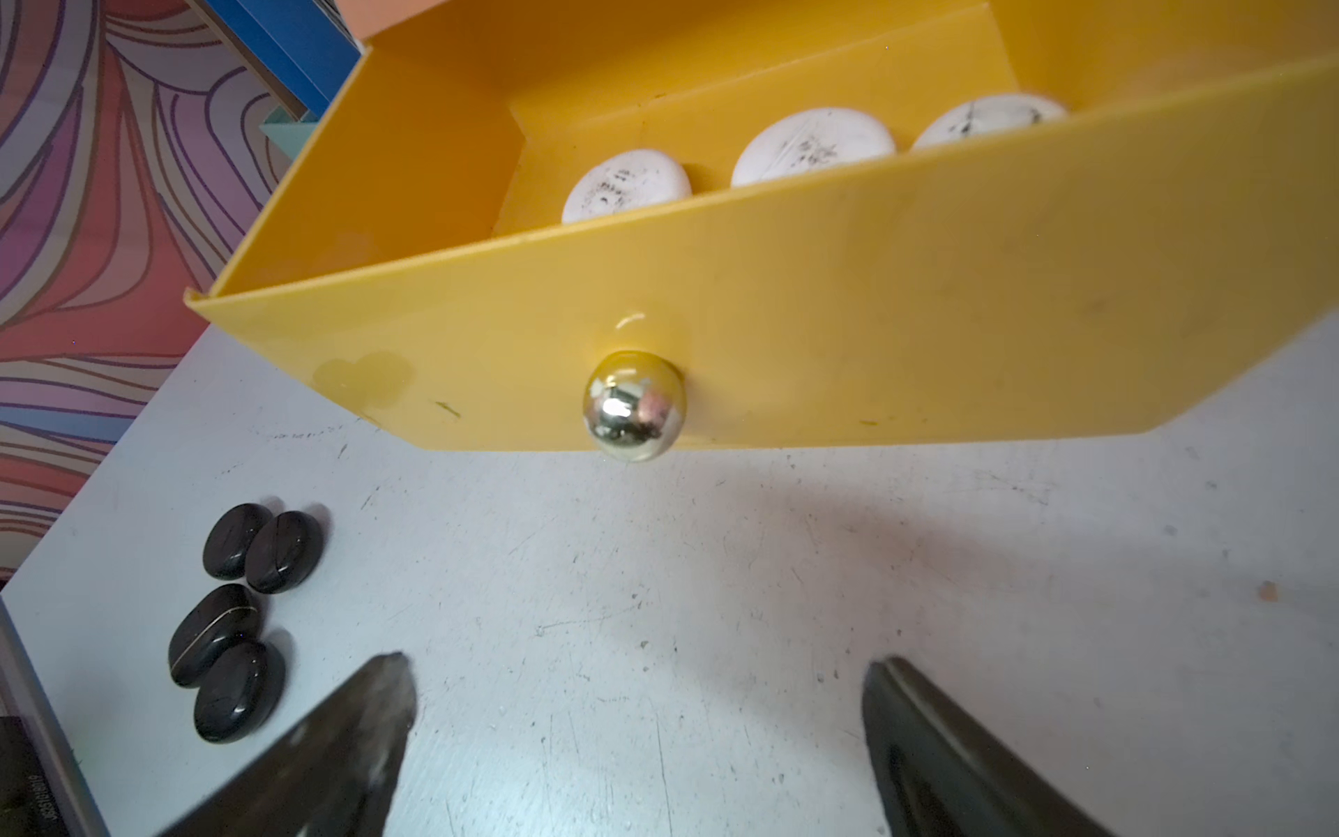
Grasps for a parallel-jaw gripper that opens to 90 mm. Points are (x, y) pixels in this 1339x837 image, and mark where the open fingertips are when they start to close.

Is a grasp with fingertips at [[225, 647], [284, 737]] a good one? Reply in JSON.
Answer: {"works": false, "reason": "blocked"}

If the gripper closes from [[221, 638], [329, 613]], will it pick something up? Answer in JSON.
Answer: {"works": false, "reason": "slips"}

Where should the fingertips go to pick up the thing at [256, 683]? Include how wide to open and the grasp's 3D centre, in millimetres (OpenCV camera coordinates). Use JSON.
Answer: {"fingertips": [[200, 770], [299, 614]], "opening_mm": 85, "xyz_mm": [-231, 148, 274]}

